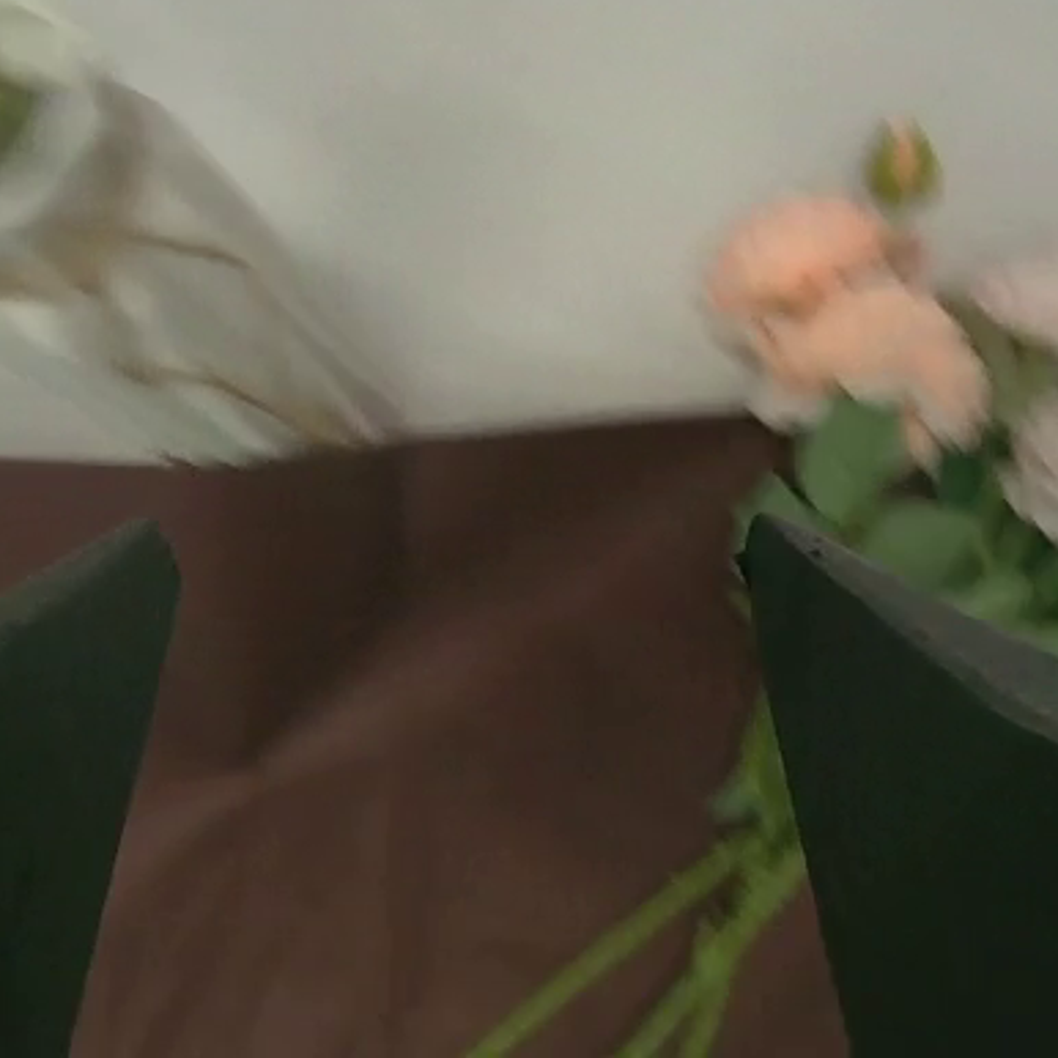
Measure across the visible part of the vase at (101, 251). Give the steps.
Physical size ≈ 6.8 cm
Endpoints: (31, 359), (183, 127)
Size in the image = √((183 − 31)² + (359 − 127)²) = 277 px
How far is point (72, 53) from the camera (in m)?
0.223
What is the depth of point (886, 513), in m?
0.366
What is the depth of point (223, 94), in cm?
51.3
